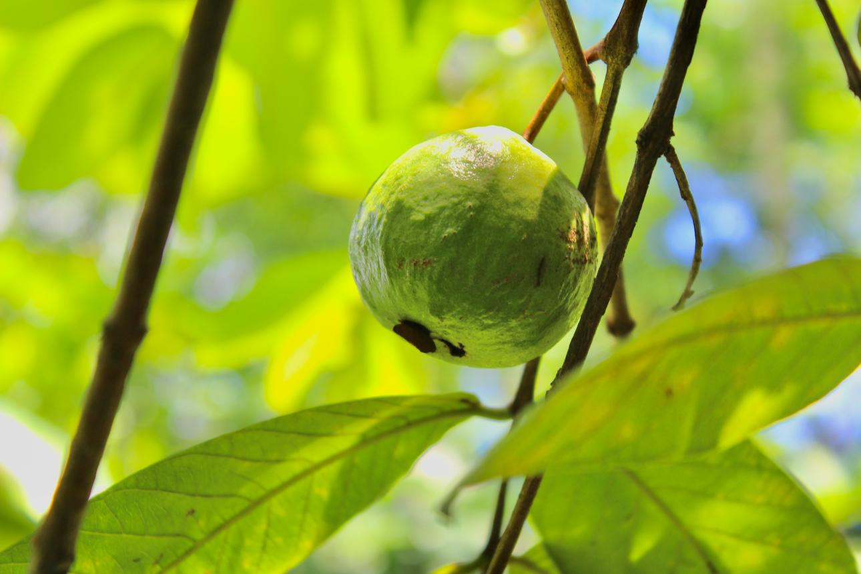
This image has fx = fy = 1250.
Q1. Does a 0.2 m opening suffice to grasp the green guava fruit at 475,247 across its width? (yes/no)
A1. Yes.

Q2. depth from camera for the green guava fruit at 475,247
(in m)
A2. 0.312 m.

